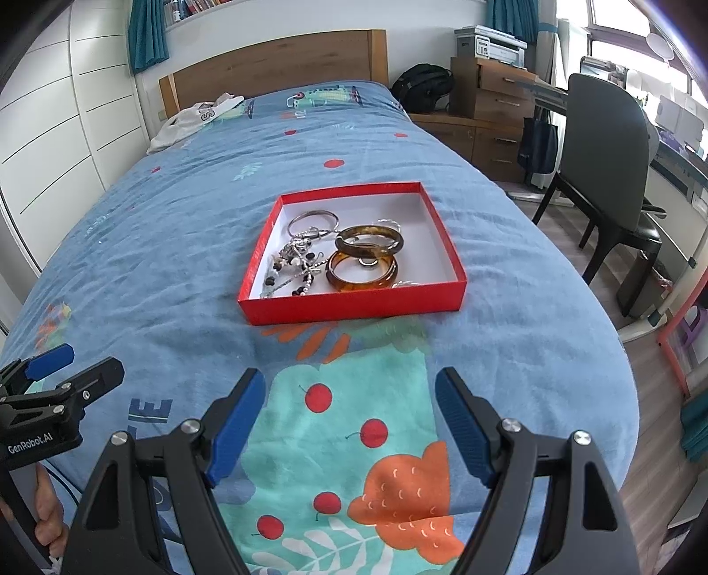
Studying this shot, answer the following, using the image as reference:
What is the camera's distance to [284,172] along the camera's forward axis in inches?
20.01

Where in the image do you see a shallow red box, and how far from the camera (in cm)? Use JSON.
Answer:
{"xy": [354, 304], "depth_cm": 23.2}

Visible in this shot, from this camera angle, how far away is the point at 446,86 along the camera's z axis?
1181 mm

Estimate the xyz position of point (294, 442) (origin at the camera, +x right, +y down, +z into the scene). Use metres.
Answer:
(-0.040, 0.105, 0.175)

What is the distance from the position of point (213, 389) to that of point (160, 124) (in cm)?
227.6

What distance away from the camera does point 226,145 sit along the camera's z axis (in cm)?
76.2

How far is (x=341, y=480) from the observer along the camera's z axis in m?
0.16

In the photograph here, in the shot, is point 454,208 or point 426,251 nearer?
point 426,251

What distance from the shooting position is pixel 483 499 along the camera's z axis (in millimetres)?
132

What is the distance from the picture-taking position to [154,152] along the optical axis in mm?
1051

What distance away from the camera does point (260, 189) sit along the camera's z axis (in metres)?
0.46

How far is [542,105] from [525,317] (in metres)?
1.45

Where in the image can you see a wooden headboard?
(275, 61)

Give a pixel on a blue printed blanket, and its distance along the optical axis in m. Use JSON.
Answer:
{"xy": [508, 274], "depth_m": 0.266}

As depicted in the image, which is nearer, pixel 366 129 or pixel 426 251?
pixel 426 251

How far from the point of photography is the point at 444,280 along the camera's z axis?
26.9cm

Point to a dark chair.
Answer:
(606, 146)

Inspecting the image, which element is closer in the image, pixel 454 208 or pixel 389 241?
pixel 389 241

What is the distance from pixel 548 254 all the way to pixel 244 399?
38.4cm

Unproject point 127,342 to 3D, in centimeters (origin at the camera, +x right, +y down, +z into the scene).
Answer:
(-27.0, 5.5, 24.5)

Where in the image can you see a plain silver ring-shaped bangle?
(314, 220)

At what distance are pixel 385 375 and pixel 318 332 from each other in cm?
7.1
